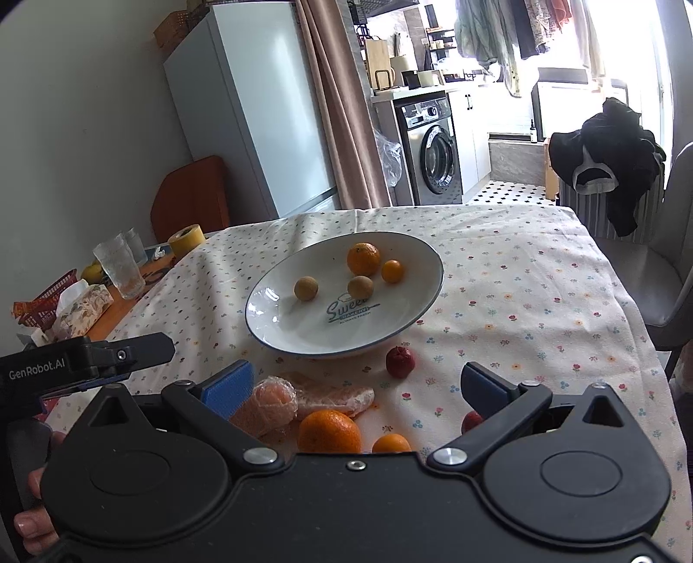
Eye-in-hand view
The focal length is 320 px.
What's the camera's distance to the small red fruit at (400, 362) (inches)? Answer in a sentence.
The small red fruit at (400, 362) is at a depth of 9.7 inches.
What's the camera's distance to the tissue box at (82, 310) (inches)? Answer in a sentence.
The tissue box at (82, 310) is at a depth of 18.0 inches.
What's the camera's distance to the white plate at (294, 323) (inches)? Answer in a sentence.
The white plate at (294, 323) is at a depth of 13.2 inches.
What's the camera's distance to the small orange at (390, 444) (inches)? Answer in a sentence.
The small orange at (390, 444) is at a depth of 7.2 inches.
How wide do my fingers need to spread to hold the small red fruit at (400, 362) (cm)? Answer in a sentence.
Width-wise, the small red fruit at (400, 362) comes in at 2.5 centimeters.
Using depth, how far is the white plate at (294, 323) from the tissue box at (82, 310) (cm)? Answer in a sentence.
The straight-line distance between the white plate at (294, 323) and the tissue box at (82, 310) is 48.2 centimeters.
